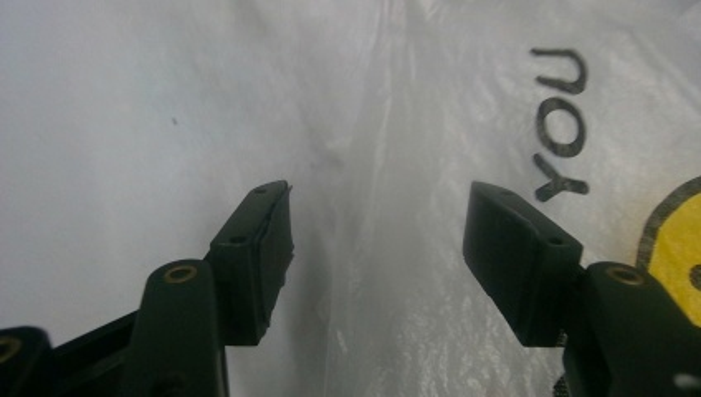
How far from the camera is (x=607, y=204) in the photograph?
0.171 metres

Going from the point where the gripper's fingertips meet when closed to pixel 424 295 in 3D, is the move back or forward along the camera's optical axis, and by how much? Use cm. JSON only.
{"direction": "forward", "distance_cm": 2.4}

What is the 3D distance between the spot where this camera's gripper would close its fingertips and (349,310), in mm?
38

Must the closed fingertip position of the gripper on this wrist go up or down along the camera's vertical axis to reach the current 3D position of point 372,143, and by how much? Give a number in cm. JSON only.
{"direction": "up", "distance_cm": 3.0}

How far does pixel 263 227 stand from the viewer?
79 millimetres

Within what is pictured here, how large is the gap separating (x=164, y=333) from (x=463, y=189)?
5.14 inches

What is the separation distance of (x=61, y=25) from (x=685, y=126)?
1.022 ft

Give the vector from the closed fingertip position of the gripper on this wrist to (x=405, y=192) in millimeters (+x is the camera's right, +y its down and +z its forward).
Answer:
(14, -9, 38)

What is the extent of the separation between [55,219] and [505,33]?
0.735 feet

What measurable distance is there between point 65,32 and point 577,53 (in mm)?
253

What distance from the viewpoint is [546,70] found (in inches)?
7.64

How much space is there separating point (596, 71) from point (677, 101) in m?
0.053

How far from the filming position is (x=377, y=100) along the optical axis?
0.164 m

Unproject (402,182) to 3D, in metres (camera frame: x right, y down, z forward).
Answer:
(0.022, -0.006, 0.151)

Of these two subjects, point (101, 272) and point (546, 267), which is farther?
point (101, 272)

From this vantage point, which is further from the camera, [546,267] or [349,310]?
[349,310]

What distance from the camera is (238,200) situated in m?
0.134

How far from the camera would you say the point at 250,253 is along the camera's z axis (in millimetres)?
72

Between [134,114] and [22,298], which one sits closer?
[22,298]

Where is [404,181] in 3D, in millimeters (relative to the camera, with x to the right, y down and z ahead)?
(23, -7, 152)

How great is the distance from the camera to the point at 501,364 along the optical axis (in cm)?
13.3

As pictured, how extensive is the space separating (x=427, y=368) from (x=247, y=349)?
0.207 ft

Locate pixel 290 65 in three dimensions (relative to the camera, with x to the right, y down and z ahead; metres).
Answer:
(-0.027, -0.059, 0.160)

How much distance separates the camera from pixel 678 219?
0.580 feet

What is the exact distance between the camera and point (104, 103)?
13.6 centimetres

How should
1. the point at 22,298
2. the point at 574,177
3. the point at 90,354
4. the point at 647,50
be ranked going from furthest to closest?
the point at 647,50, the point at 574,177, the point at 22,298, the point at 90,354

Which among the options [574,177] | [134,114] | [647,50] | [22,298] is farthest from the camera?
[647,50]
